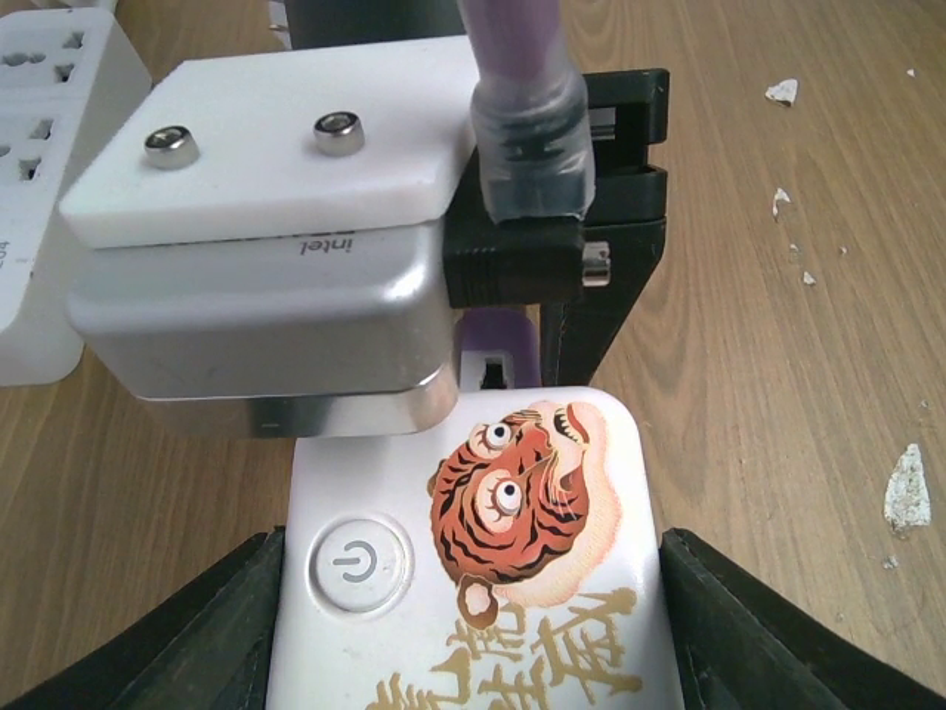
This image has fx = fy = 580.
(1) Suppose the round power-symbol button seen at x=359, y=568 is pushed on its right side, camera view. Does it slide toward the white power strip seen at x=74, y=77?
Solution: Yes.
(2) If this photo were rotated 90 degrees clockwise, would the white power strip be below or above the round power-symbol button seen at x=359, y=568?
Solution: Above.
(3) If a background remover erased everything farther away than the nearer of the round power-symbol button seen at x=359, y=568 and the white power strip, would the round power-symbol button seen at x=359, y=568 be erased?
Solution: No.
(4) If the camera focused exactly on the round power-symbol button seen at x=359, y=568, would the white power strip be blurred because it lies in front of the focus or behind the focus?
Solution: Behind the focus.
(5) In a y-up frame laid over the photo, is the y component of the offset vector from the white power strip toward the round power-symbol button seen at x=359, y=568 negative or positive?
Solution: Negative.
